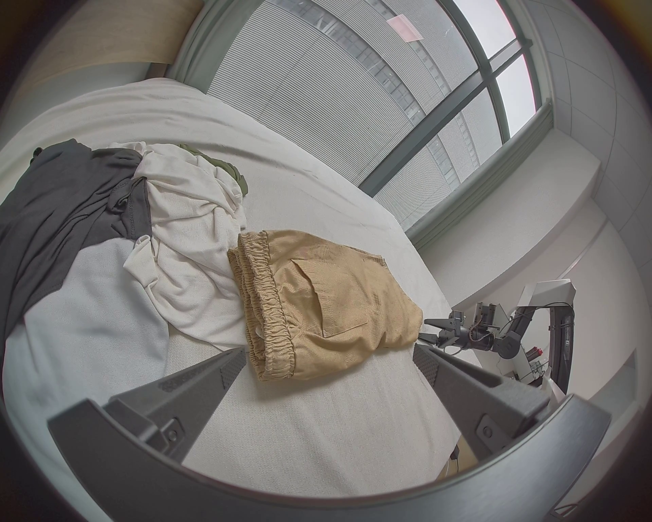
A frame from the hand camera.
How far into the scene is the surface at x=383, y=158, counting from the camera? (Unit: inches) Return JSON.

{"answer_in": 50.1}

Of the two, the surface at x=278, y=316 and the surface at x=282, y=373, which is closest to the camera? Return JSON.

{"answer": "surface at x=282, y=373"}

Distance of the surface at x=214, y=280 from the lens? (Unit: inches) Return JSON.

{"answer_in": 6.6}

